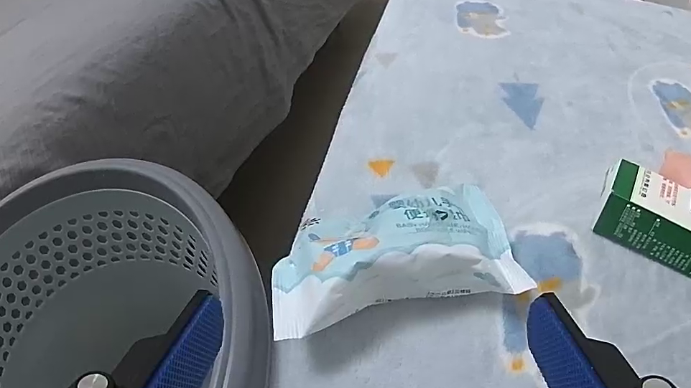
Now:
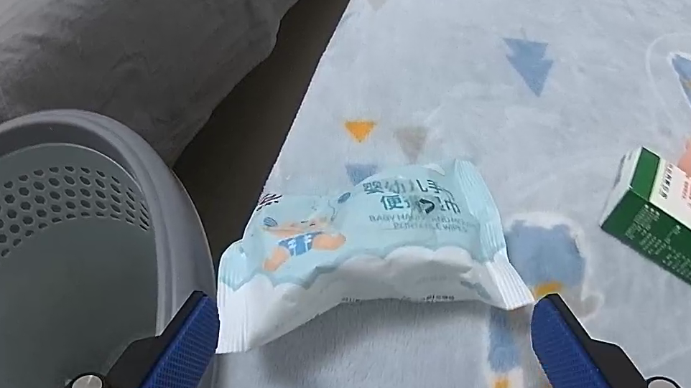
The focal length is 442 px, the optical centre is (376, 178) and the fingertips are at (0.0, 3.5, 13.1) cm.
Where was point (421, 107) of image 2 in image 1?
[432, 147]
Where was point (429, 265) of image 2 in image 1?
[447, 258]
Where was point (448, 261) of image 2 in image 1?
[461, 255]
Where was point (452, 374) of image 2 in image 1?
[473, 358]
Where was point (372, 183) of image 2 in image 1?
[395, 201]
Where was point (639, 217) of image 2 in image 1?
[624, 217]
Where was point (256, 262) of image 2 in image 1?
[305, 268]
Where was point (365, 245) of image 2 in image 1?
[395, 244]
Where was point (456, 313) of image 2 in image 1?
[473, 306]
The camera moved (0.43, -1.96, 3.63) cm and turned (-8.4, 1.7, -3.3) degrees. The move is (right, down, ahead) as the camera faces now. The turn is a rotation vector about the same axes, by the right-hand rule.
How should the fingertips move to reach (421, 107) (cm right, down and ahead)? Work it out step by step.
In image 1: (432, 147)
Lens distortion: small
Corrected for the turn = (432, 147) rotated by (8.4, -1.7, 3.3) degrees = (423, 84)
Shift in y = 84 - 107 = -23 px
Pixels from centre = 84 - 178 = -94 px
Depth = (focal length * move down - pixels from centre * move ahead) / shift = (442 * (-1.96) - (-94) * 3.63) / (-23) = (-866.32 - (-341.22)) / (-23) = -525.1 / (-23) = 22.8 cm
Right of the camera = (x - centre x) * depth / focal length = (421 - 376) * 22.8 / 442 = 2.3 cm
Down from the camera = (y - centre y) * depth / focal length = (107 - 178) * 22.8 / 442 = -3.7 cm
From the fingertips = (right, down, depth) - fingertips = (2.3, -3.7, 22.8) - (0.0, 3.5, 13.1) = (2.3, -7.2, 9.7) cm
If I closed now, would that point be between the fingertips? no
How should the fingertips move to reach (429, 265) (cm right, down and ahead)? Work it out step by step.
In image 1: (447, 258)
Lens distortion: small
Corrected for the turn = (447, 258) rotated by (8.4, -1.7, 3.3) degrees = (430, 196)
Shift in y = 196 - 265 = -69 px
Pixels from centre = 196 - 178 = 18 px
Depth = (focal length * move down - pixels from centre * move ahead) / shift = (442 * (-1.96) - 18 * 3.63) / (-69) = (-866.32 - 65.34) / (-69) = -931.66 / (-69) = 13.5 cm
Right of the camera = (x - centre x) * depth / focal length = (429 - 376) * 13.5 / 442 = 1.6 cm
Down from the camera = (y - centre y) * depth / focal length = (265 - 178) * 13.5 / 442 = 2.7 cm
From the fingertips = (right, down, depth) - fingertips = (1.6, 2.7, 13.5) - (0.0, 3.5, 13.1) = (1.6, -0.8, 0.4) cm
If I closed now, would that point be between the fingertips? maybe
